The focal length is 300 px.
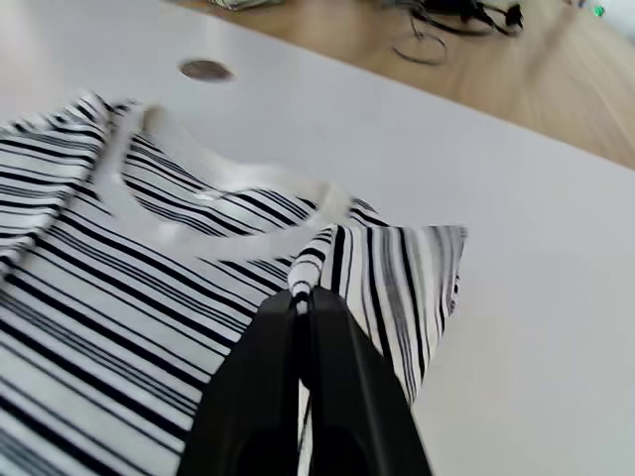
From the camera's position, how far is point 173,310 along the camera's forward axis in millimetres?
142

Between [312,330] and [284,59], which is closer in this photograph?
[312,330]

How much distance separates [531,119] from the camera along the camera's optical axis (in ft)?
1.094

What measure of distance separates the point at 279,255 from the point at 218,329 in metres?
0.051

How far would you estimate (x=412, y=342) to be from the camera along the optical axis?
13.8 cm

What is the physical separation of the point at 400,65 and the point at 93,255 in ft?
1.292

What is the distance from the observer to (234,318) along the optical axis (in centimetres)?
14.5

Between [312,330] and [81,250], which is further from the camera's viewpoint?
[81,250]

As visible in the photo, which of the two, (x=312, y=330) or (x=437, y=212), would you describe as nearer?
(x=312, y=330)

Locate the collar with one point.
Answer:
(247, 189)

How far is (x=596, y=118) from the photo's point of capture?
0.362 meters

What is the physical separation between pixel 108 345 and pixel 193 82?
0.795ft

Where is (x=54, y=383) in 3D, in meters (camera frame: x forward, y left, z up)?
(0.118, 0.104, -0.049)

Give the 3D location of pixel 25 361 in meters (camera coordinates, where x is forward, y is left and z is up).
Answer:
(0.121, 0.118, -0.041)

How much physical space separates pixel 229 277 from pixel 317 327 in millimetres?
94

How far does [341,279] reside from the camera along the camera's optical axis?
0.131 meters

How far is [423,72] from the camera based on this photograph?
14.66 inches

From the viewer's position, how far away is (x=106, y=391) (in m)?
0.120
